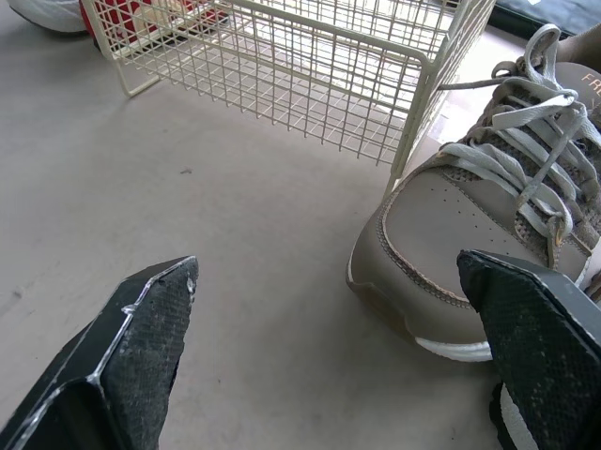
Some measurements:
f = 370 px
- farther from viewpoint the taupe shoe at (489, 225) vs pixel (80, 171): pixel (80, 171)
- estimated depth of pixel (285, 366) (centimetres): 19.1
- farther from lens, pixel (61, 359) or pixel (284, 333): pixel (284, 333)
